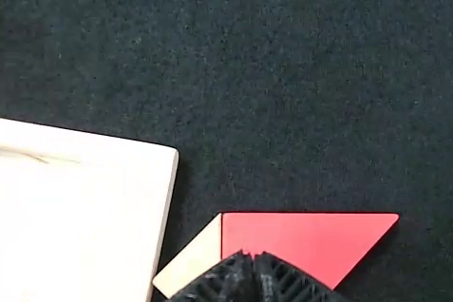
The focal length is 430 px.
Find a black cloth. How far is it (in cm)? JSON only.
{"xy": [436, 103], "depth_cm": 18.3}
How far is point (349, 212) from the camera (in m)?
0.172
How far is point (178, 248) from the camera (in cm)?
16.3
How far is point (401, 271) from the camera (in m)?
0.171
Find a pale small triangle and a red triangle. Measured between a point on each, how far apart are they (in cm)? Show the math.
Pale small triangle: at (201, 253), depth ≈ 16.2 cm
Red triangle: at (324, 243), depth ≈ 16.6 cm
Difference across the image ≈ 4.7 cm
Depth difference = 16.6 - 16.2 = 0.4 cm
Straight-line distance = √(difference across the image² + depth difference²) = √(4.7² + 0.4²) = 4.7 cm
